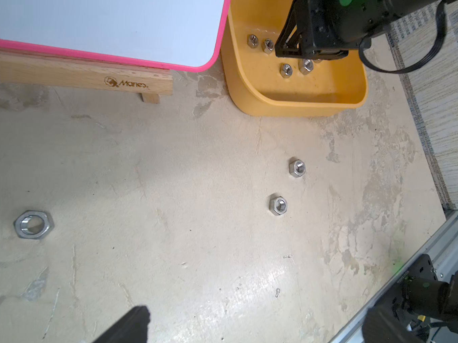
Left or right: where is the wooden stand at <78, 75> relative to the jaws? left
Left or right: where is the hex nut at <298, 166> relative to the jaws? right
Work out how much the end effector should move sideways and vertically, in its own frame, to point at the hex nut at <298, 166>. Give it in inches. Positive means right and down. 2.4, 1.8
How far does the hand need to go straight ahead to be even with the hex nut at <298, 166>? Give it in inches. 10.9
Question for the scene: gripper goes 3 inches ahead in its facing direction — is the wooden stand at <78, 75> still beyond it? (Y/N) Y
